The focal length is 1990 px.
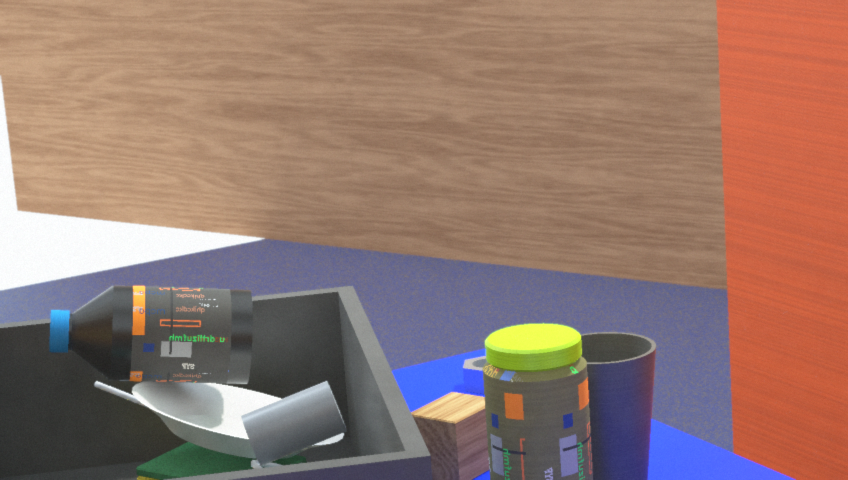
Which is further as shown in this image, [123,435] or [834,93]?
[834,93]

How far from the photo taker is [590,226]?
18.108 feet

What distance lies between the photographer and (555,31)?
17.845 ft

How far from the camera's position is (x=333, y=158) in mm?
6023

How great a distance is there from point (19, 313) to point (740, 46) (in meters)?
4.060

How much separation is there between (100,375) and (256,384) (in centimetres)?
11.8

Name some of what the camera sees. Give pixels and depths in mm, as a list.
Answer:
- block [455,436]: 1421 mm
- jar [537,404]: 1285 mm

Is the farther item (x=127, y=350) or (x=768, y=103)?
(x=768, y=103)

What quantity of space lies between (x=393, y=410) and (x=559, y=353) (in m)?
0.123

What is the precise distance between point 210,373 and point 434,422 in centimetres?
16.4

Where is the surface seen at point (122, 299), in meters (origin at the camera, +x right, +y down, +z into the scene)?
(-0.212, 0.042, 1.401)

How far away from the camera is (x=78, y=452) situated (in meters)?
1.516

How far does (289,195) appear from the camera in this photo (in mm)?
6166

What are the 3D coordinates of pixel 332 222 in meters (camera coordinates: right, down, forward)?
(-0.279, -0.053, 6.086)

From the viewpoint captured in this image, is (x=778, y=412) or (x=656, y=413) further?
(x=656, y=413)

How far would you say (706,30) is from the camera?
5160mm

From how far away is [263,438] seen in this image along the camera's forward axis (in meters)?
1.293

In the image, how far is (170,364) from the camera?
1403 millimetres
